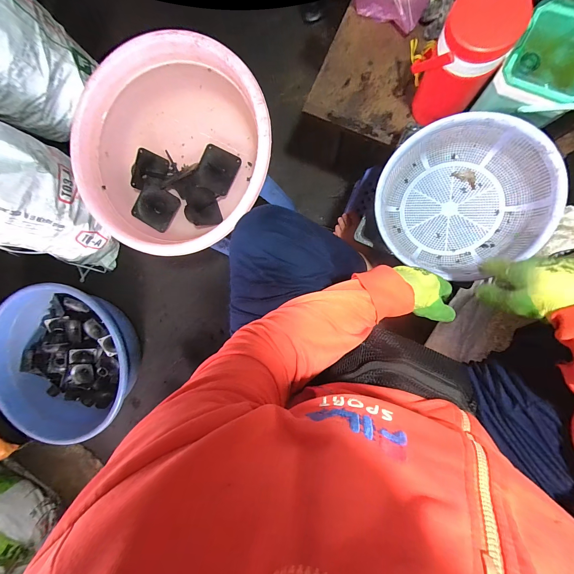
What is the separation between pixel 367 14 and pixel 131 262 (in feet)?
3.908

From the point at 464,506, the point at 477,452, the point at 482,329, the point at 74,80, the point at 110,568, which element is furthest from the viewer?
the point at 74,80

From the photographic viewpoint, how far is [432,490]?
0.556 ft

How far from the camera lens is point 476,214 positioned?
50.6 centimetres

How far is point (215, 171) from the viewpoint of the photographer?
0.622m

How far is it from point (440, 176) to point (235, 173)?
43.3cm

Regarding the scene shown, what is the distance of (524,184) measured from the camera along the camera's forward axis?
467 millimetres

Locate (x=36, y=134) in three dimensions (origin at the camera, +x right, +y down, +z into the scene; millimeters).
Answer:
(-983, -599, 1065)

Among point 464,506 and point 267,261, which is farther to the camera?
point 267,261

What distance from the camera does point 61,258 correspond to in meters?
1.116

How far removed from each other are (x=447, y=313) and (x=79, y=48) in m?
1.543

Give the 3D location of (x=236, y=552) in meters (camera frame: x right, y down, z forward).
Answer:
(-0.023, 0.120, 0.123)

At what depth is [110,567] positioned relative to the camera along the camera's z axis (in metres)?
0.108

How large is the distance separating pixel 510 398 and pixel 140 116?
2.793 feet

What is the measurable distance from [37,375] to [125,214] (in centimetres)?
105.8

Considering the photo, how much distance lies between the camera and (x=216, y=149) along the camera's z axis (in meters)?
0.613

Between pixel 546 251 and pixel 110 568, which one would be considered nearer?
pixel 110 568

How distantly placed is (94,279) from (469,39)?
4.953 feet

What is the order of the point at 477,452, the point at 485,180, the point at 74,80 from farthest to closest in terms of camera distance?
1. the point at 74,80
2. the point at 485,180
3. the point at 477,452

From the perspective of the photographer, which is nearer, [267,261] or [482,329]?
[267,261]

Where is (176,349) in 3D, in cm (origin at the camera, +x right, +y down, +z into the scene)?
(-47.5, 26.8, 116.1)

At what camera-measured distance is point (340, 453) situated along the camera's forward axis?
0.178m

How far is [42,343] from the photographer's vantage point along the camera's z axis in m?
1.251
